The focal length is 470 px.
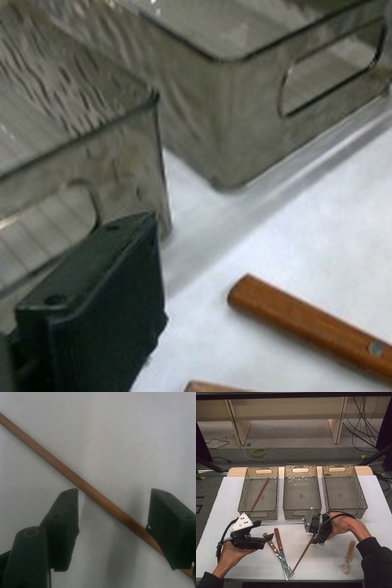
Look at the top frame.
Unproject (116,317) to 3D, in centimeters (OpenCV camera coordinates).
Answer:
(-1.2, 2.0, 7.9)

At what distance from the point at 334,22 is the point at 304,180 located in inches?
3.17

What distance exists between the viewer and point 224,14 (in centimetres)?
36.9

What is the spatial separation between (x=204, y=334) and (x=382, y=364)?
0.231 feet

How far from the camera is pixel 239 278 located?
20.7cm

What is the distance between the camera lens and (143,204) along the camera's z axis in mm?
199

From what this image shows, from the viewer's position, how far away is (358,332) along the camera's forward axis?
172mm

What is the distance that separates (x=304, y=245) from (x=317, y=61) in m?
0.159

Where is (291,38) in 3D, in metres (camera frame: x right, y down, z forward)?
(0.041, -0.068, 0.198)

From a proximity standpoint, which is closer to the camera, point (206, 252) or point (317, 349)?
point (317, 349)

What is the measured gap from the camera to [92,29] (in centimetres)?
26.1

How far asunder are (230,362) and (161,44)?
13.6 cm

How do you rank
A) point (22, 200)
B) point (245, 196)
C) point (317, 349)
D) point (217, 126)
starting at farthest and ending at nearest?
point (245, 196)
point (217, 126)
point (317, 349)
point (22, 200)

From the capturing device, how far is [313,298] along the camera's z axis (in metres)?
0.198

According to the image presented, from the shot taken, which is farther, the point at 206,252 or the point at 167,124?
the point at 167,124

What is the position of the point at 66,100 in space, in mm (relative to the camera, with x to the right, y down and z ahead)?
(-62, -47, 248)

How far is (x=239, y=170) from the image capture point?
0.233 metres

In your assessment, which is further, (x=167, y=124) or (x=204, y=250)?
(x=167, y=124)

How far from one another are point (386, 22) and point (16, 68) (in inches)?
8.08

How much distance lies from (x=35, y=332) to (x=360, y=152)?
0.742 feet

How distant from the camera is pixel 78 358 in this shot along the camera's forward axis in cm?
6.8

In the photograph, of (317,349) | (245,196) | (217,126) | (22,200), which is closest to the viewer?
(22,200)

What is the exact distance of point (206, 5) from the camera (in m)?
0.380
